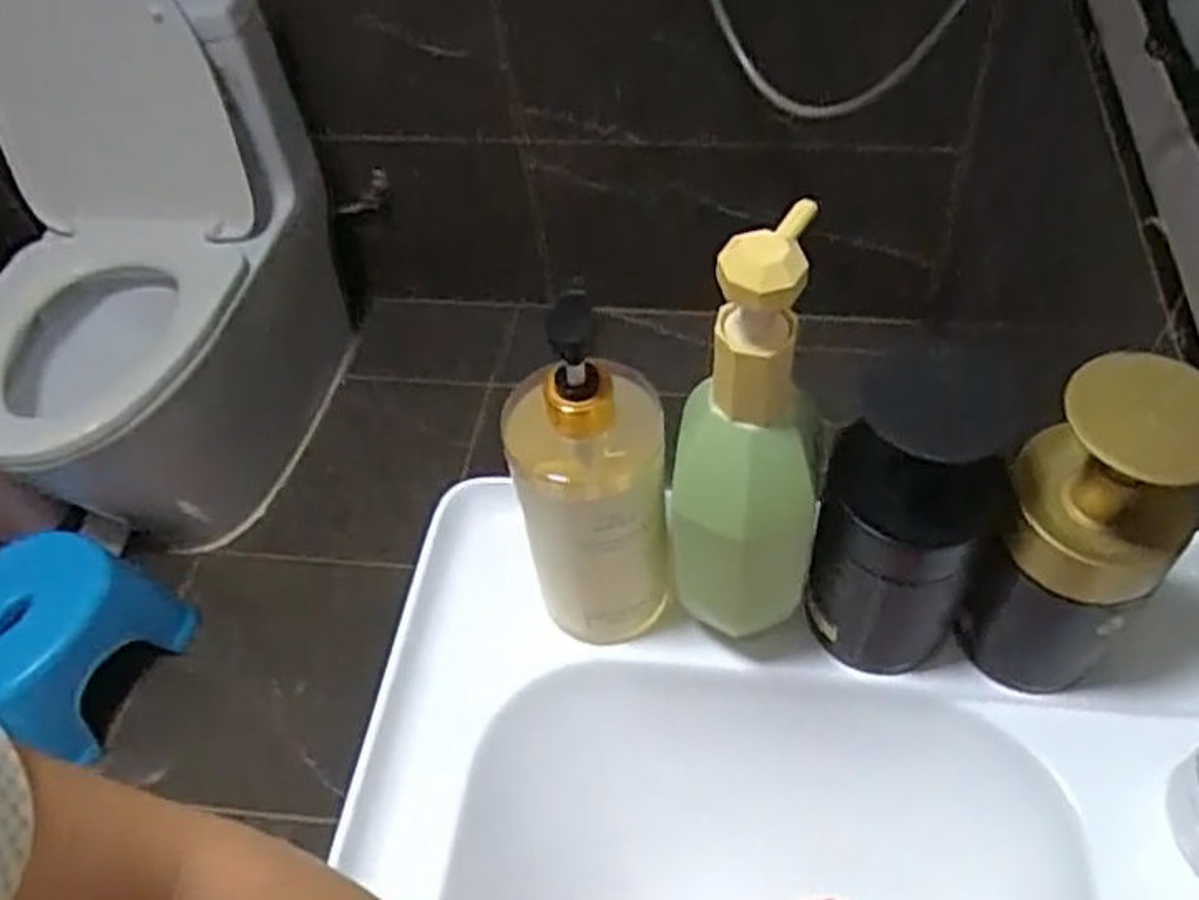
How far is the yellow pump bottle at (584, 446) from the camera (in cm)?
49.0
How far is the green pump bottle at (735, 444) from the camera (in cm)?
44.0
